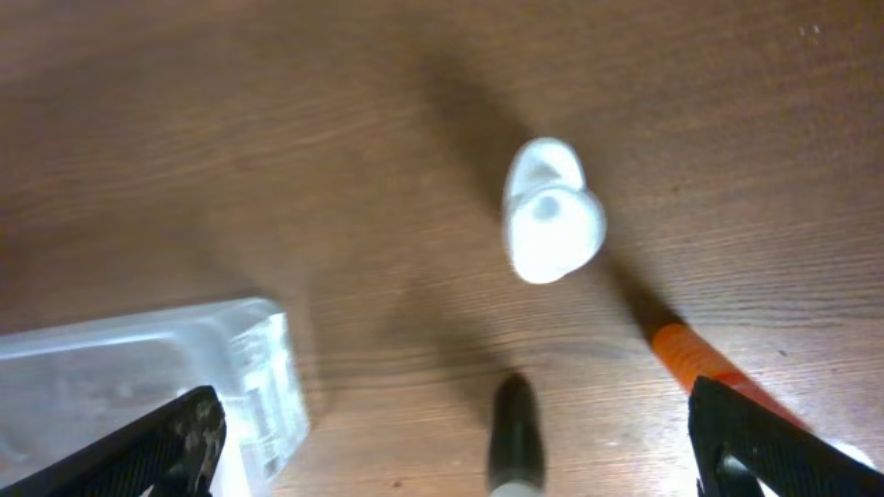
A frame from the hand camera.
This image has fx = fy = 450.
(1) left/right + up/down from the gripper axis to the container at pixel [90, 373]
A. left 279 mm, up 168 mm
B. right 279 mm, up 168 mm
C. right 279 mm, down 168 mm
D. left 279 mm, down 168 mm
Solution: D
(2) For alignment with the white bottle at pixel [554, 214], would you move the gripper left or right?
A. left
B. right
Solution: B
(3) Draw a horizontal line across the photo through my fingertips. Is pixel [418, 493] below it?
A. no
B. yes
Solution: B
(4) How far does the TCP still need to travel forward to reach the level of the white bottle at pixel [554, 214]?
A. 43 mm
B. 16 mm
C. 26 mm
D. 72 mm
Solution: D
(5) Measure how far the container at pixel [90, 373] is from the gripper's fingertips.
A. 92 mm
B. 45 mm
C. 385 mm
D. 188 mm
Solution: C
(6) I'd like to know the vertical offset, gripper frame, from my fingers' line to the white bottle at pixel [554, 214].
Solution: up 18 mm
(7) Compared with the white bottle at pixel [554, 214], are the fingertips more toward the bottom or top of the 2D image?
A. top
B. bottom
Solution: B
